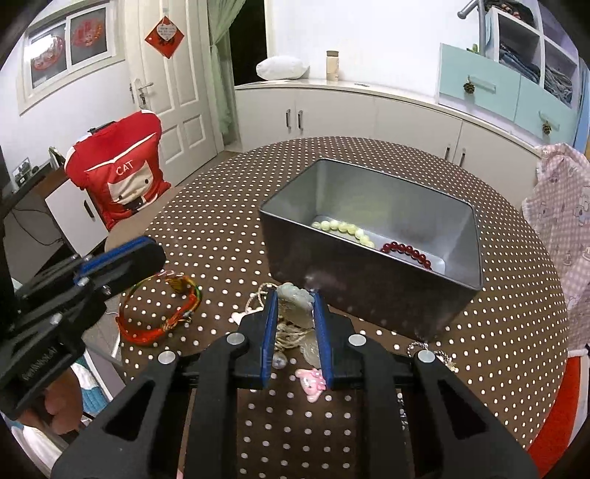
Euclidean distance the surface at 143,334 to the surface at 484,294	12 inches
the surface at 197,93 depth (from camera)	64 inches
depth at the surface at 143,334	5 inches
farther target (the surface at 358,80, the surface at 195,213)	the surface at 358,80
foreground pick, the surface at 452,150 vs the surface at 261,131	the surface at 452,150
the surface at 484,294 camera range	6 inches
